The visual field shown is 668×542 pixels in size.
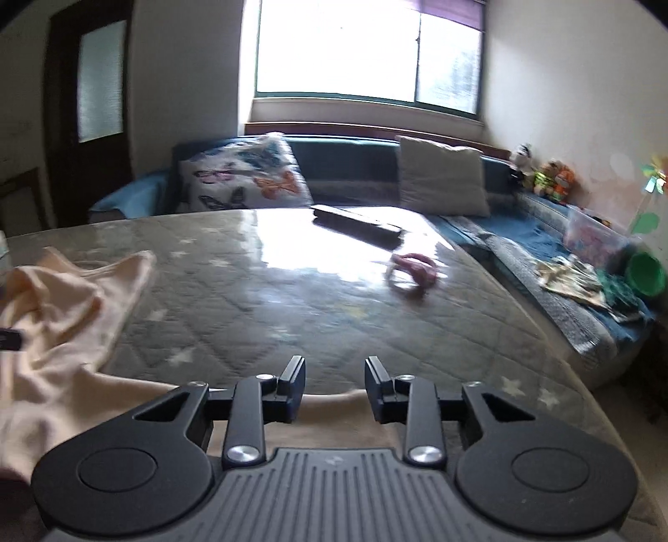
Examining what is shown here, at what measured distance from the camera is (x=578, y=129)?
1332 millimetres

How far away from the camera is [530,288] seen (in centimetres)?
110.9

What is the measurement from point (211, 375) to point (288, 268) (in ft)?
0.588

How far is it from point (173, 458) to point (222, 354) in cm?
19.5

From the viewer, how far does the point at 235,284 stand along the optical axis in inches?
12.92

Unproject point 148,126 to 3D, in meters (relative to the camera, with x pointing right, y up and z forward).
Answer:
(-1.226, 1.071, 1.570)

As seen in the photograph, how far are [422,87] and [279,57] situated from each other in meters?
1.290

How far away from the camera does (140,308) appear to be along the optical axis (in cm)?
27.8

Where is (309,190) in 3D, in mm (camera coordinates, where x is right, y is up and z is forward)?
(-149, 589, 1785)

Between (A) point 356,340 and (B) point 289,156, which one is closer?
(A) point 356,340

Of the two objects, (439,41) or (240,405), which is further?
(439,41)

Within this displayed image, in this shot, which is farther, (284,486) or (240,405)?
(240,405)

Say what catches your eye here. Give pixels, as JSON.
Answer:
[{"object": "garment", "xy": [63, 317]}]

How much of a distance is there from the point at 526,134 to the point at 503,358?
8.069 ft

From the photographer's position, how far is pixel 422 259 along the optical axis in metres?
0.379

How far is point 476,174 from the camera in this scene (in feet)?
5.697

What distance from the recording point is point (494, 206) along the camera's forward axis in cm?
187.8

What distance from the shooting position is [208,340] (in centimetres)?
24.8
